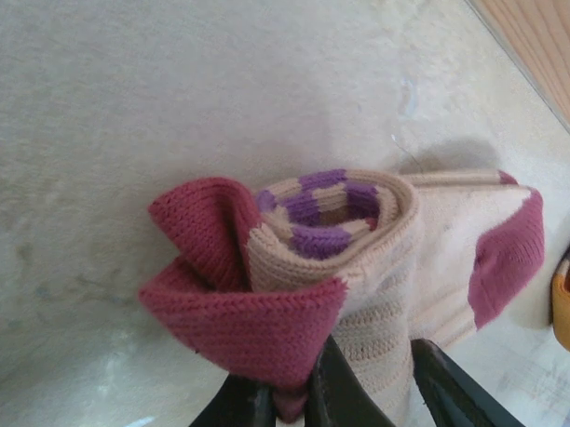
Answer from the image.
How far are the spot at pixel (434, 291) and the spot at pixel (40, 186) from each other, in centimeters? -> about 13.9 cm
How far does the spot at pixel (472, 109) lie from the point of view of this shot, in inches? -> about 5.8 in
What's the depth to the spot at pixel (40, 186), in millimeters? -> about 72 mm
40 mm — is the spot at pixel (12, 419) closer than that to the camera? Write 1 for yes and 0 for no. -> 0
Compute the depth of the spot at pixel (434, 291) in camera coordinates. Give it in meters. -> about 0.148 m
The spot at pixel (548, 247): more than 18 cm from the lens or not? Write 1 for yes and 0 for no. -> 1
